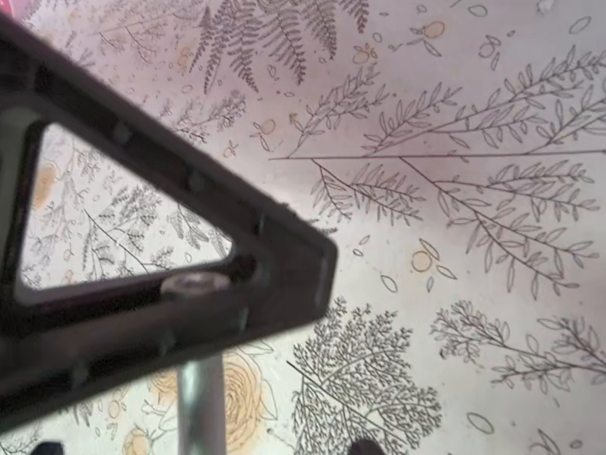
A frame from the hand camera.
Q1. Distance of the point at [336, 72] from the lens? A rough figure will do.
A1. about 26 cm

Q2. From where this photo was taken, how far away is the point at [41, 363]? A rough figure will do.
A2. about 8 cm

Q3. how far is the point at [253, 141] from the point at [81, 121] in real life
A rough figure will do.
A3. about 20 cm

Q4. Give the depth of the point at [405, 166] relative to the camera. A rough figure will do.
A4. about 22 cm

